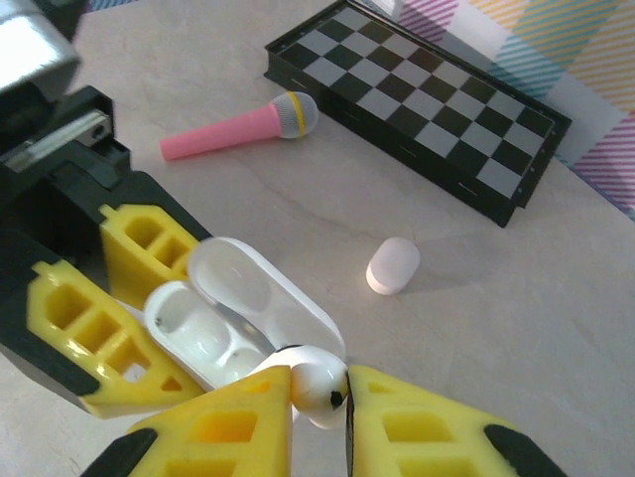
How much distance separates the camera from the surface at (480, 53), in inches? roughly 21.7 in
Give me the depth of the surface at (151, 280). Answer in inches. roughly 5.2 in
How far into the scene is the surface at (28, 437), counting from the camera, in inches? roughly 11.1 in
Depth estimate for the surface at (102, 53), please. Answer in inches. roughly 19.5 in
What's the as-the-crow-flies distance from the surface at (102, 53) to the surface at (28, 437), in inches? roughly 17.4 in
